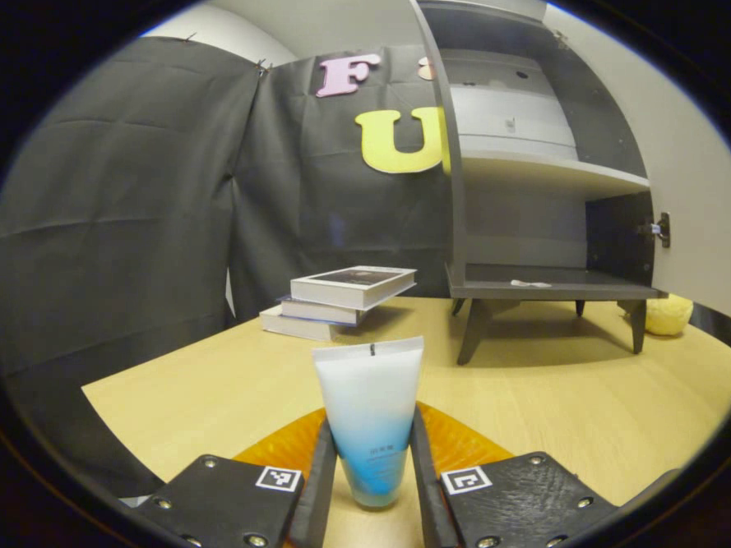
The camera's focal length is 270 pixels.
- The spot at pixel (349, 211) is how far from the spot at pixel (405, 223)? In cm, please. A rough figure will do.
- approx. 11 cm
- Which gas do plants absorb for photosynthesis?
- Carbon dioxide
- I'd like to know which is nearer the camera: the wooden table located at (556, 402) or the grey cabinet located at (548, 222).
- the wooden table
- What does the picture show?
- A wide-angle view of a gripper holding a tube at a table with books and an open cabinet.
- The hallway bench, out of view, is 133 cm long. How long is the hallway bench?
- 133 cm
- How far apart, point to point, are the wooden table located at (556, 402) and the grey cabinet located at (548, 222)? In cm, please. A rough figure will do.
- approx. 26 cm
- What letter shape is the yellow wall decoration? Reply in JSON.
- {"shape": "U"}
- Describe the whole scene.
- A gripper holds a small tube above a light wooden table. Behind it are a stack of books and an open cabinet on angled legs. Dark fabric hangs in the background with colorful letters on it.
